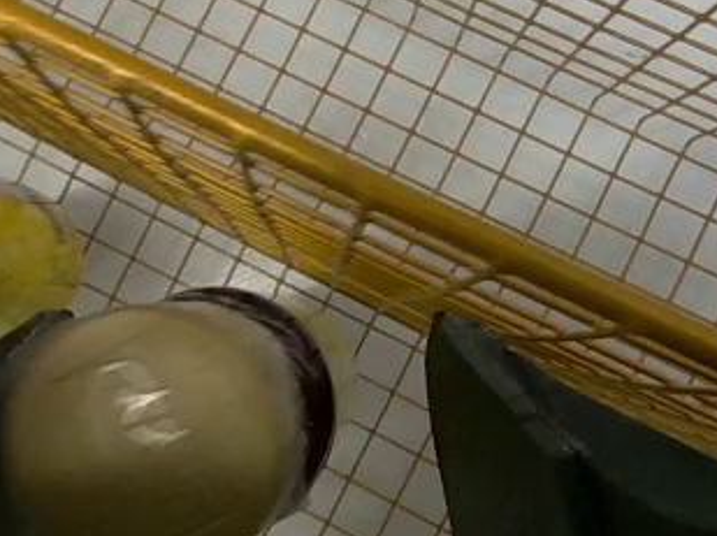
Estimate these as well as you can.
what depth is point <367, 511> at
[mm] 274 mm
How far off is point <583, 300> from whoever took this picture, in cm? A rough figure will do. 9 cm
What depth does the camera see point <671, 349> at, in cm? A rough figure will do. 9 cm
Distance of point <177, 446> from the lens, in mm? 95 mm
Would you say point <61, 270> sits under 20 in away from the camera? yes
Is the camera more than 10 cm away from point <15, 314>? yes
